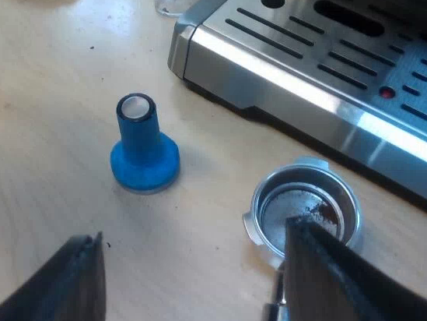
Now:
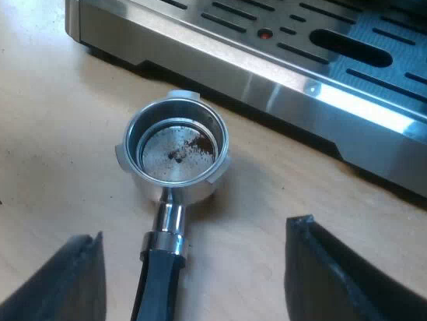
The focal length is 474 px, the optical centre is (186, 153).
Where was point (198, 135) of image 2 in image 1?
[320, 201]
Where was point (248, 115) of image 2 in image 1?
[354, 169]
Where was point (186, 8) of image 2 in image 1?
[301, 57]
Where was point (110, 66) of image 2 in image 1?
[209, 103]
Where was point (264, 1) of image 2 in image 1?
[383, 54]
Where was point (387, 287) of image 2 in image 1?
on the gripper
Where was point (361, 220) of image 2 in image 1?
out of view
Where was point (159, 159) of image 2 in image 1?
[280, 225]
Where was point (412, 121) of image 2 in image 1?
out of view
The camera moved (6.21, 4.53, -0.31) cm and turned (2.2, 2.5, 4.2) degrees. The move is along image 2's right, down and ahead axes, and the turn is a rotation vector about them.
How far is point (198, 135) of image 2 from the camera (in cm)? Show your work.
In image 1: (320, 201)
Lens distortion: small
Corrected for the turn = (320, 201) rotated by (-2.2, -2.5, -4.2) degrees = (302, 210)
Shift in x = 302 − 198 = 104 px
Pixels from centre = 302 − 186 = 116 px
Depth = (focal length × move right − pixels from centre × move ahead) / shift = (474 × 6.21 − 116 × (-0.31)) / 104 = (2943.54 − (-35.96)) / 104 = 2979.5 / 104 = 28.6 cm
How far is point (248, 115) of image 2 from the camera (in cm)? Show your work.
In image 1: (354, 169)
Lens distortion: small
Corrected for the turn = (354, 169) rotated by (-2.2, -2.5, -4.2) degrees = (333, 175)
Shift in x = 333 − 248 = 85 px
Pixels from centre = 333 − 186 = 147 px
Depth = (focal length × move right − pixels from centre × move ahead) / shift = (474 × 6.21 − 147 × (-0.31)) / 85 = (2943.54 − (-45.57)) / 85 = 2989.11 / 85 = 35.2 cm
